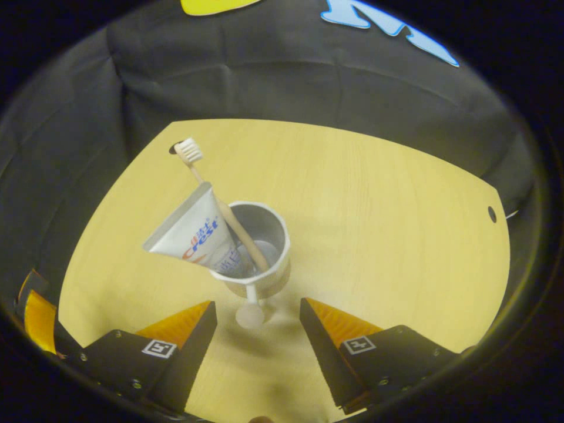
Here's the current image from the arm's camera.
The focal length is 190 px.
Is the separation between pixel (310, 272) and the camera under 7 inches?
a) No
b) Yes
Answer:
a
How far do you reckon pixel (165, 265) is from pixel (310, 272)?
a) 49 inches
b) 27 inches
c) 15 inches
d) 8 inches
Answer:
d
Depth estimate for pixel (165, 265), please.
a) 9 inches
b) 4 inches
Answer:
a
Please estimate how far pixel (112, 267) lies from pixel (392, 312).
a) 18 inches
b) 12 inches
Answer:
a
From where this photo was taken, how far away is pixel (146, 264)?
a) 3 inches
b) 5 inches
c) 9 inches
d) 16 inches
Answer:
c
